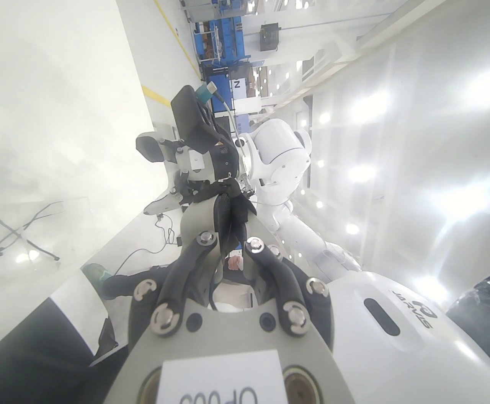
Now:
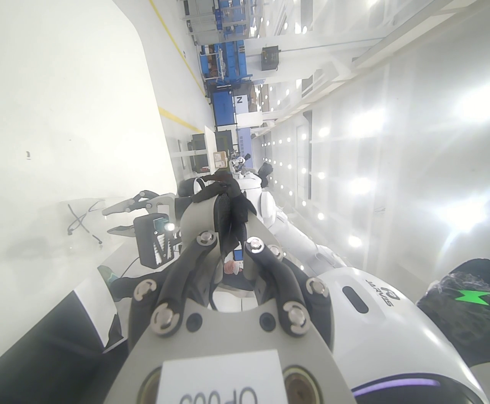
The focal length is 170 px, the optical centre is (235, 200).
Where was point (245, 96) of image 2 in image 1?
[243, 80]
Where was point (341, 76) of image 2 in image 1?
[344, 57]
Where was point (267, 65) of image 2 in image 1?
[266, 45]
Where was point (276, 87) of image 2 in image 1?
[275, 69]
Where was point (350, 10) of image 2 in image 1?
out of view
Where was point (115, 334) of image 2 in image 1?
[107, 340]
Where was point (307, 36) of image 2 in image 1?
[309, 12]
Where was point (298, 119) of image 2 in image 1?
[298, 105]
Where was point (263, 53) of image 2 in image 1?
[262, 31]
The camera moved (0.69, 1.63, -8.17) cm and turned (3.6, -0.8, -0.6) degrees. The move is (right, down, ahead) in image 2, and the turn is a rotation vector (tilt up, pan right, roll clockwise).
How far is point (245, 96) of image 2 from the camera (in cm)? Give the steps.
Match in image 1: (243, 80)
Lens distortion: small
Without the rotation = (243, 80) rotated by (-3.6, 0.8, 0.6) degrees = (246, 95)
Shift in x = 246 - 245 = 1 px, too small to triangulate
Depth by eye ≈ 581.2 cm
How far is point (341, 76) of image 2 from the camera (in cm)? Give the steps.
Match in image 1: (344, 57)
Lens distortion: small
Without the rotation = (344, 57) rotated by (-3.6, 0.8, 0.6) degrees = (343, 74)
Shift in x = 343 - 341 = 2 px, too small to triangulate
Depth by eye ≈ 445.1 cm
